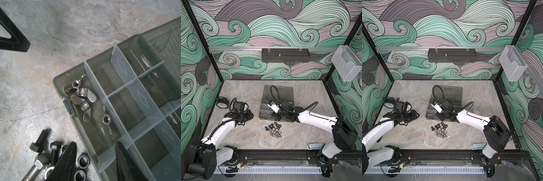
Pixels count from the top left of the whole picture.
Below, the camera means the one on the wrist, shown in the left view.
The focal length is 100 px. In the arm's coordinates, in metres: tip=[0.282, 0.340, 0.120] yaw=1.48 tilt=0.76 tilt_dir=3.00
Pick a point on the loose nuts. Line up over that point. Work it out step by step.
Loose nuts: at (83, 161)
Going straight down, the gripper lands at: (91, 133)
Error right in the picture ≈ -0.013 m
Error up in the picture ≈ -0.044 m
Picture right, in the arm's axes = (cos(yaw), sin(yaw)) = (cos(1.48), sin(1.48)) = (0.091, 0.996)
Picture up, in the arm's axes = (-sin(yaw), cos(yaw)) = (-0.996, 0.091)
Move = error right * picture right + error up * picture up = -0.013 * (0.091, 0.996) + (-0.044) * (-0.996, 0.091) = (0.043, -0.017) m
Goal = tip + move = (0.282, 0.340) + (0.043, -0.017) = (0.325, 0.323) m
Distance to move = sqrt(0.043^2 + (-0.017)^2) = 0.046 m
Lined up to begin with (within 0.02 m)? 0.046 >= 0.02, so no
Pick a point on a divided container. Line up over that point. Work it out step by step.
Divided container: at (150, 153)
Going straight down, the gripper lands at: (91, 133)
Error right in the picture ≈ 0.113 m
Error up in the picture ≈ -0.033 m
Picture right, in the arm's axes = (cos(yaw), sin(yaw)) = (cos(1.48), sin(1.48)) = (0.091, 0.996)
Picture up, in the arm's axes = (-sin(yaw), cos(yaw)) = (-0.996, 0.091)
Move = error right * picture right + error up * picture up = 0.113 * (0.091, 0.996) + (-0.033) * (-0.996, 0.091) = (0.043, 0.110) m
Goal = tip + move = (0.282, 0.340) + (0.043, 0.110) = (0.325, 0.450) m
Distance to move = sqrt(0.043^2 + 0.110^2) = 0.118 m
Lined up to begin with (within 0.02 m)? 0.118 >= 0.02, so no
